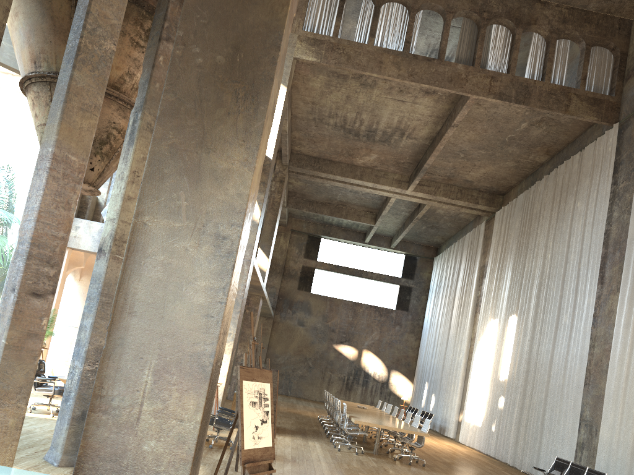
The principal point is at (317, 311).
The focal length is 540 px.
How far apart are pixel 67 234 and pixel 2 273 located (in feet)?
158

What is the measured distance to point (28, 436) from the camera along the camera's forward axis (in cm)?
740

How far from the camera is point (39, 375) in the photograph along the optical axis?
376 inches

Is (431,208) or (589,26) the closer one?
(589,26)

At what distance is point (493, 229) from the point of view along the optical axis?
2031 cm

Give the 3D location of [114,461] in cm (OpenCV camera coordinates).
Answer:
(-194, 144, 521)

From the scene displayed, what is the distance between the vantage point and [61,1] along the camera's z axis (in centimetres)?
713

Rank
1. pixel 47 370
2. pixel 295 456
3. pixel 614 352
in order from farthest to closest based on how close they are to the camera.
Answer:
pixel 47 370
pixel 614 352
pixel 295 456

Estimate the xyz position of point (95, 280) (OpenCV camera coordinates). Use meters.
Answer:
(-2.67, -0.37, 6.56)

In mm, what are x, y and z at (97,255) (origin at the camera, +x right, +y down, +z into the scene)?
(-2689, -678, 6665)

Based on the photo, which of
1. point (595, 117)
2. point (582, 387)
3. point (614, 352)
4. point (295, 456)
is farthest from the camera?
point (595, 117)

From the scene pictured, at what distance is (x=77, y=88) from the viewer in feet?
15.8

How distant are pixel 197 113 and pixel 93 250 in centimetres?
810

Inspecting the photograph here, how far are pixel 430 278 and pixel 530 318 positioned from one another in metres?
14.4

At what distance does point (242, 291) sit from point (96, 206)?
5505 millimetres

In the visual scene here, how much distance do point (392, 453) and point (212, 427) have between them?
14.5 ft

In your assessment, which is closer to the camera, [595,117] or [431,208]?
[595,117]

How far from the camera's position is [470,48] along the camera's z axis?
44.4 feet

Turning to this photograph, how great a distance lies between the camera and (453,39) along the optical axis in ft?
61.5

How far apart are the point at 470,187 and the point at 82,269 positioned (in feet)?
45.0

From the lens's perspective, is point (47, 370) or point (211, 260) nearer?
point (211, 260)

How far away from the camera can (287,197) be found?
993 inches

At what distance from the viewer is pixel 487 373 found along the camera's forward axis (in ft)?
59.1
